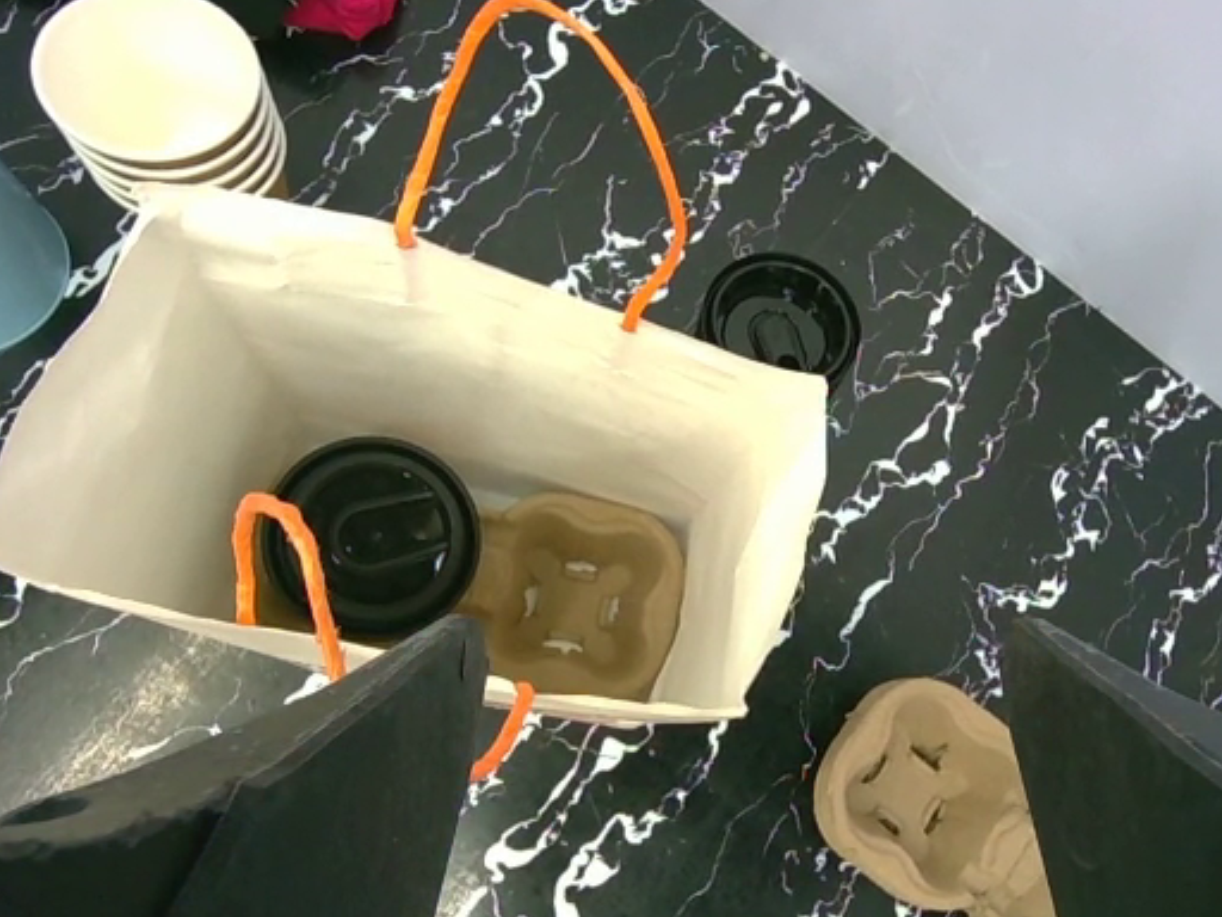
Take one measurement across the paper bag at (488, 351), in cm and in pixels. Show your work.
Physical size ≈ 21.6 cm
Opposite edges: (127, 243), (824, 452)
Size in pixels = √((824 - 127)² + (452 - 243)²) = 728 px
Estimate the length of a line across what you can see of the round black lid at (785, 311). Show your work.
Physical size ≈ 8.8 cm
Opposite edges: (711, 287), (861, 337)
Size in pixels = √((861 - 711)² + (337 - 287)²) = 158 px
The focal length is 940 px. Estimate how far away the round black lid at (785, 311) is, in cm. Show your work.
Depth = focal length × physical size / size in pixels = 940 × 8.8 / 158 = 52.4 cm
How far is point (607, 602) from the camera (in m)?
0.534
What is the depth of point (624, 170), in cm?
60.8
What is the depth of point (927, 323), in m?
0.636
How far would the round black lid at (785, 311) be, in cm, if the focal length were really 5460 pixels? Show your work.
Depth = focal length × physical size / size in pixels = 5460 × 8.8 / 158 = 304.1 cm
